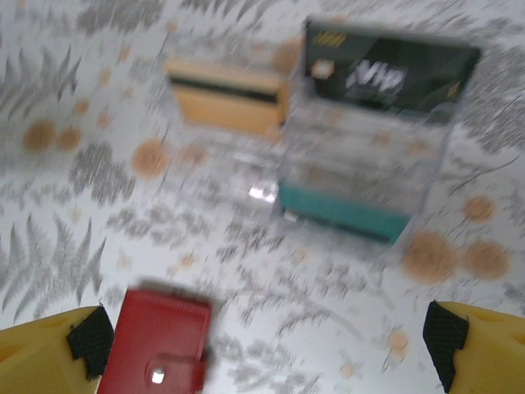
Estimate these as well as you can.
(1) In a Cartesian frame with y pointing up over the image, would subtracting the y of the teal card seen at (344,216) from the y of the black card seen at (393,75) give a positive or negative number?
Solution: Positive.
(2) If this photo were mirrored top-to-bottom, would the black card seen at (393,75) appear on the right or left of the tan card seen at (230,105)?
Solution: Right.
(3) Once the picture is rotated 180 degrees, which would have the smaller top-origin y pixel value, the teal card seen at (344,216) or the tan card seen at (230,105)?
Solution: The teal card.
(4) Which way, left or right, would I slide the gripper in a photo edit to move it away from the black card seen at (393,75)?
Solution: Left.
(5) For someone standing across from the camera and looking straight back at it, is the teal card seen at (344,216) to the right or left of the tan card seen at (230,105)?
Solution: Left.
